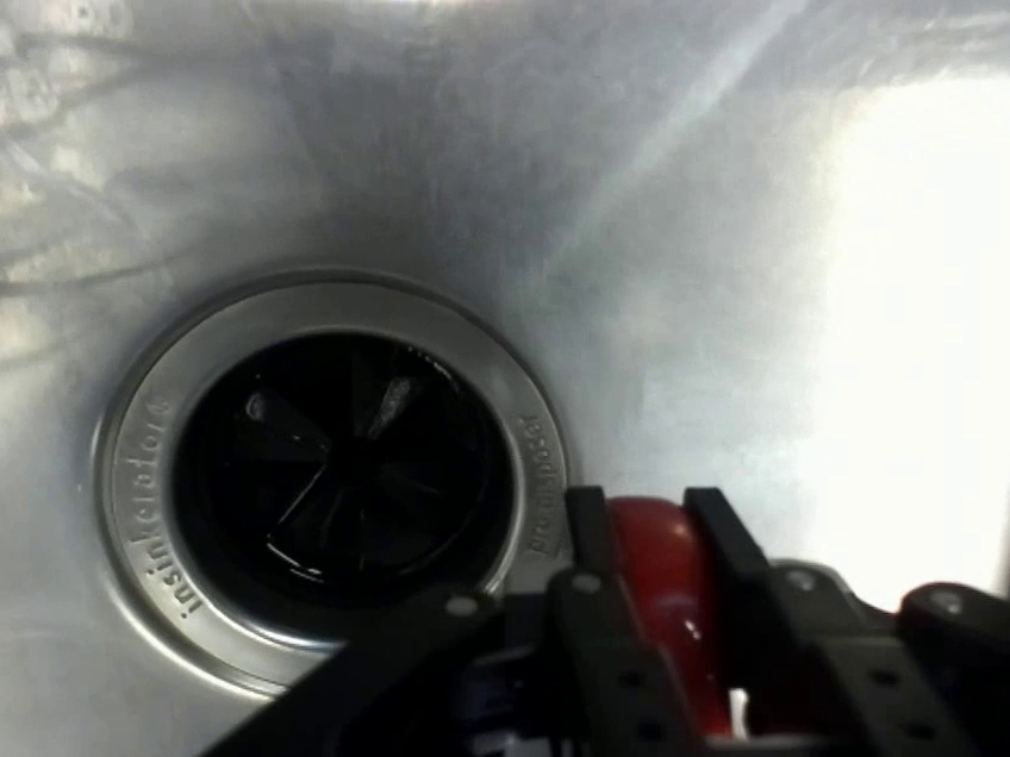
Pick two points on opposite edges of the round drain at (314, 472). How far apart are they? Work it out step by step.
Real span ≈ 11.1 cm
Edge pixels: (114, 551), (535, 386)
Span in pixels = √((535 − 114)² + (551 − 386)²) = 452 px
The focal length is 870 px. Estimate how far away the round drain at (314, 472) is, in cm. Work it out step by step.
Distance = focal length × real span / span in pixels = 870 × 11.1 / 452 = 21.4 cm
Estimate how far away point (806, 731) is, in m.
0.106
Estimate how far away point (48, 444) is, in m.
0.207
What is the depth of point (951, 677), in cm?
11.5
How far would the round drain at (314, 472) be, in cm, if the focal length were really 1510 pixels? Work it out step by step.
Distance = focal length × real span / span in pixels = 1510 × 11.1 / 452 = 37.1 cm
